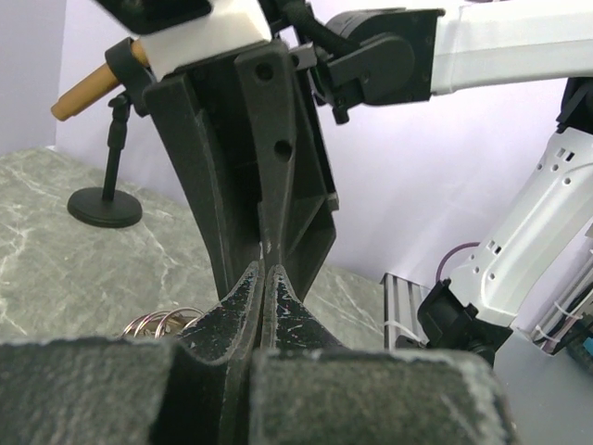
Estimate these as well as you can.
The spot at pixel (253, 51) is how far from the camera? ~16.4 cm
Taking 29 cm as the threshold, is the spot at pixel (493, 209) beyond it from the camera? yes
the spot at pixel (578, 61) further than 67 cm from cam no
Tell me the distance from the viewpoint to the spot at pixel (330, 277). ~68.7 cm
Is the spot at pixel (31, 93) nearer to the point the photo was taken from than the spot at pixel (489, 55)? no
The spot at pixel (498, 362): less than 30 cm from camera? no
